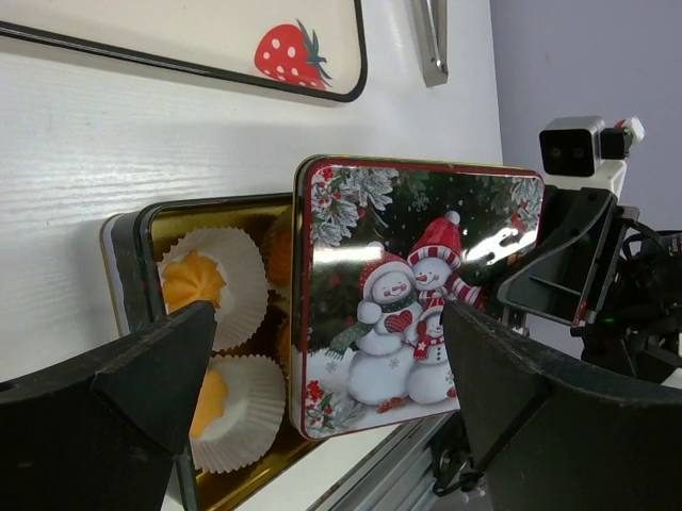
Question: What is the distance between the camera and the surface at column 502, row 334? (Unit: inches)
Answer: about 4.2 inches

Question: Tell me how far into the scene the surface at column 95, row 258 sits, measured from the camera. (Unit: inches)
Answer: about 8.8 inches

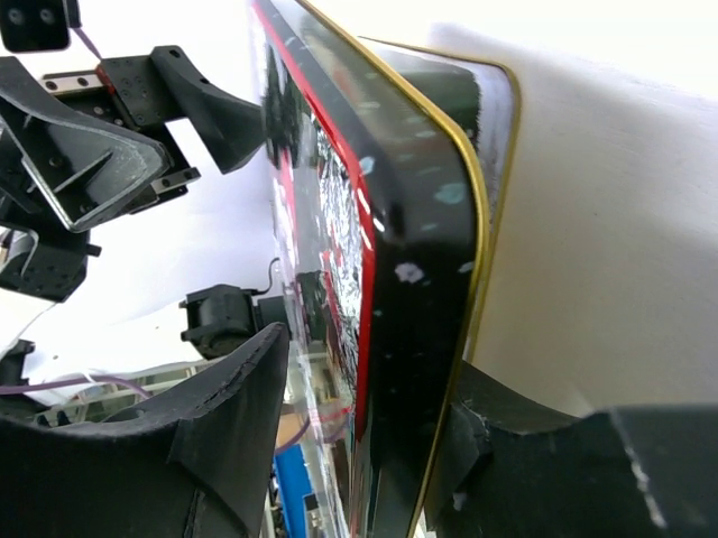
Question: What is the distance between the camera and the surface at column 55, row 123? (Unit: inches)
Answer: about 9.5 inches

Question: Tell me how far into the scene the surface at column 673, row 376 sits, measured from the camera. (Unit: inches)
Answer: about 3.9 inches

